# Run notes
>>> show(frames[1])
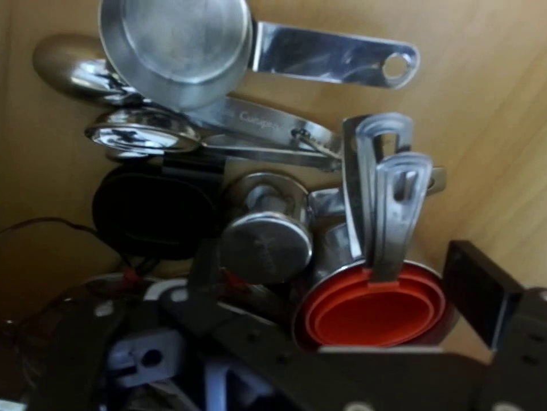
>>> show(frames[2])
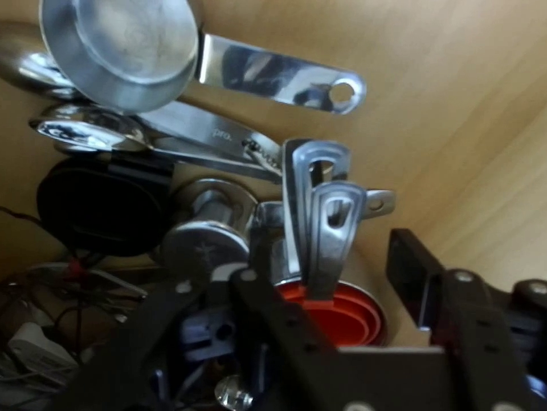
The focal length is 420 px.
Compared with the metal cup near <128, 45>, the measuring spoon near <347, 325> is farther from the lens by 5.2 centimetres.
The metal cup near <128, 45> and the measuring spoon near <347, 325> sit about 16.9 centimetres from each other.
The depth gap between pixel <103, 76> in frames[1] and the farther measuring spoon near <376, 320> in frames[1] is 4.8 centimetres.
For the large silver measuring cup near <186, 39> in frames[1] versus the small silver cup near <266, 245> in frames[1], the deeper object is the small silver cup.
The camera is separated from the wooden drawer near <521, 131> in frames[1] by 20.5 centimetres.
